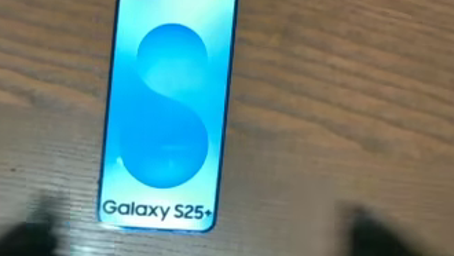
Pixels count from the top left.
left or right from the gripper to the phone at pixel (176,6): left
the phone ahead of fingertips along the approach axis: 19.7 cm
